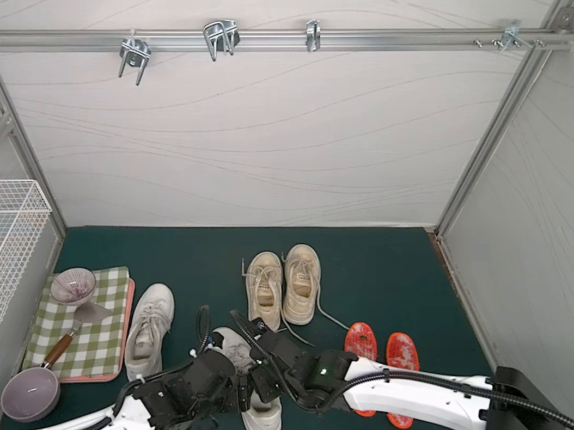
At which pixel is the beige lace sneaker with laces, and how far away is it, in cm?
(303, 271), 105.2 cm
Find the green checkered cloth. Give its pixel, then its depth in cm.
(97, 350), 96.6 cm
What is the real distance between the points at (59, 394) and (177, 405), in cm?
39.4
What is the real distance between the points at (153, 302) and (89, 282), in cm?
21.7
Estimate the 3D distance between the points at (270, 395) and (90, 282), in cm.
60.0
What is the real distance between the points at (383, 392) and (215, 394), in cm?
26.4
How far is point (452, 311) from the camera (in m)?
1.072
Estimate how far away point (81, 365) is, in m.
0.945
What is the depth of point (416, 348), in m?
0.972
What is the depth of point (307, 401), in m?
0.592
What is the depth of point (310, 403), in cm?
58.3
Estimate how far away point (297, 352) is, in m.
0.642
